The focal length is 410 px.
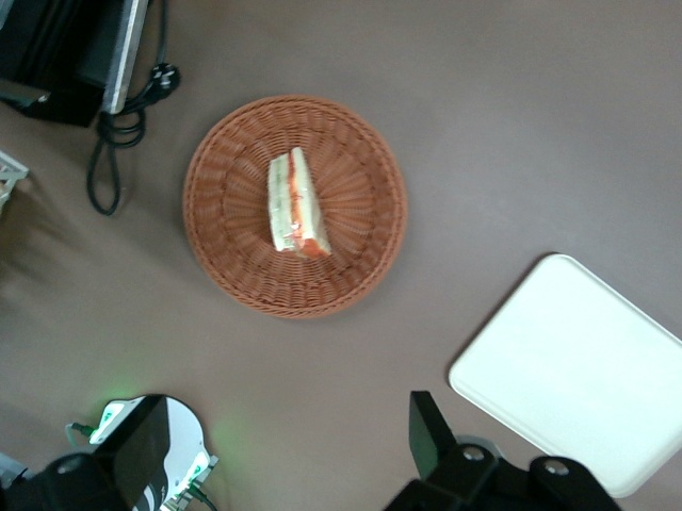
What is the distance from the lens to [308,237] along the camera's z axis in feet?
1.564

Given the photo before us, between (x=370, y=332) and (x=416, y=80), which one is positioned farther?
(x=370, y=332)

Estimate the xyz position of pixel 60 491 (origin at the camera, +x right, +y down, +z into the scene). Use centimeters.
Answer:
(-6.2, 5.1, 9.1)

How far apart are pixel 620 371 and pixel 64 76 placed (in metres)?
0.861

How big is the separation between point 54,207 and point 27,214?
0.045 metres

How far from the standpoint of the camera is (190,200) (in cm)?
54.4

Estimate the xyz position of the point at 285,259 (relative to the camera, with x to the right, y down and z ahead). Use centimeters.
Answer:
(-8.5, -0.3, 60.0)

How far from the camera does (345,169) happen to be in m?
0.569

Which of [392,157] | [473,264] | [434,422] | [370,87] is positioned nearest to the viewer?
[434,422]

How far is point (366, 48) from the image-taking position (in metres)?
0.548

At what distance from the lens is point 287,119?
1.785 feet

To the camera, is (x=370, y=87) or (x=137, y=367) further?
(x=137, y=367)

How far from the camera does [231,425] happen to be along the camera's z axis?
67.5cm

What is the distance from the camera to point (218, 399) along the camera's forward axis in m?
0.666

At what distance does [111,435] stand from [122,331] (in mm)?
606

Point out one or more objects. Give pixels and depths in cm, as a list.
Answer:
- sandwich (295, 203): 49.7 cm
- basket (225, 267): 57.8 cm

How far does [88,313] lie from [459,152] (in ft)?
1.998

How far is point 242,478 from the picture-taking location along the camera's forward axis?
2.282 ft
